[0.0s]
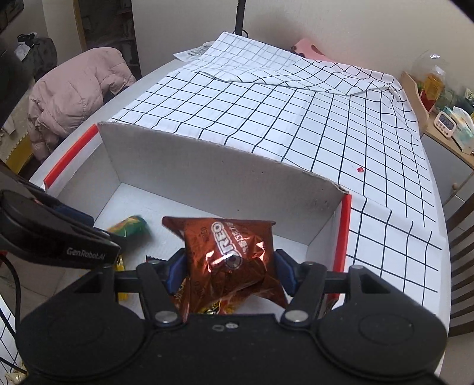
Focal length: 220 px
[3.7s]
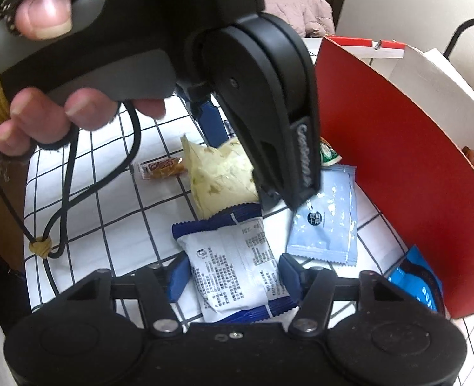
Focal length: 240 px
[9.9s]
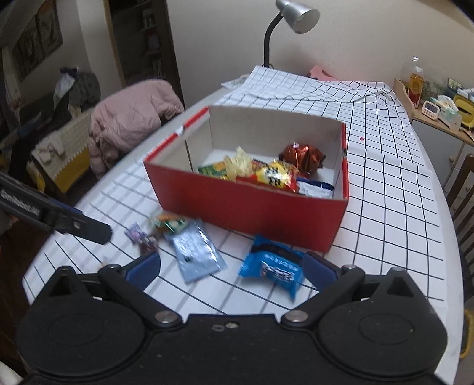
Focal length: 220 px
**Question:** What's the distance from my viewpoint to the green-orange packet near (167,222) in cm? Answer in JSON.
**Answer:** {"estimate_cm": 31.2}

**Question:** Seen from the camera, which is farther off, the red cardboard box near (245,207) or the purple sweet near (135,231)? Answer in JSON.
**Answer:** {"estimate": "purple sweet"}

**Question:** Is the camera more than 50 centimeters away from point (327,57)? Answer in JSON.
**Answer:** {"estimate": true}

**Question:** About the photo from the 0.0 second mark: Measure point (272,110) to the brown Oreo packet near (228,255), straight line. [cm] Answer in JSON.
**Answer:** {"estimate_cm": 38.2}

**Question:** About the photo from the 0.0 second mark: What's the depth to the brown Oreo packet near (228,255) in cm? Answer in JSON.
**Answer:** {"estimate_cm": 12.1}

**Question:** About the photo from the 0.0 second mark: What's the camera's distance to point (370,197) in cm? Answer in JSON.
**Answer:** {"estimate_cm": 30.8}

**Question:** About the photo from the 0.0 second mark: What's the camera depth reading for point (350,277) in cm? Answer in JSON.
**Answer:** {"estimate_cm": 7.8}

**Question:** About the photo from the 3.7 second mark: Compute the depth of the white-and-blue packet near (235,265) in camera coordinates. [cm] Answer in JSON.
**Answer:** {"estimate_cm": 13.4}

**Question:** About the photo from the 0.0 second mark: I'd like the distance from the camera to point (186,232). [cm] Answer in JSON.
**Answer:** {"estimate_cm": 13.2}

